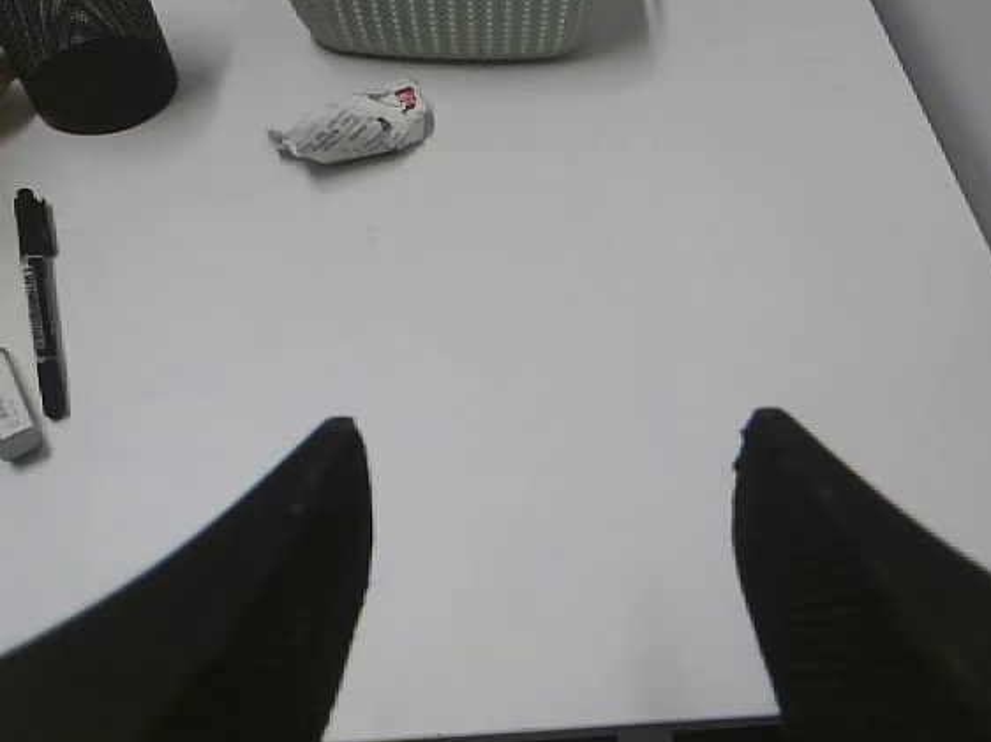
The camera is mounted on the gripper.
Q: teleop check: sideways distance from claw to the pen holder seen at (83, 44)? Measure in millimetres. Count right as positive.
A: -229
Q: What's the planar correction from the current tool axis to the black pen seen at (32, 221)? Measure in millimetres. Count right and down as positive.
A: [-246, 64]
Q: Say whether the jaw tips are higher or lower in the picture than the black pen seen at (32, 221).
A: Lower.
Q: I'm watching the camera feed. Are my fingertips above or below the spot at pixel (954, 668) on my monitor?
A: Above.
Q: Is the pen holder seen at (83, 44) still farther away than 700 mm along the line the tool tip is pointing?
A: No.
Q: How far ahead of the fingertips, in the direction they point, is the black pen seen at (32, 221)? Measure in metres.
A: 0.304
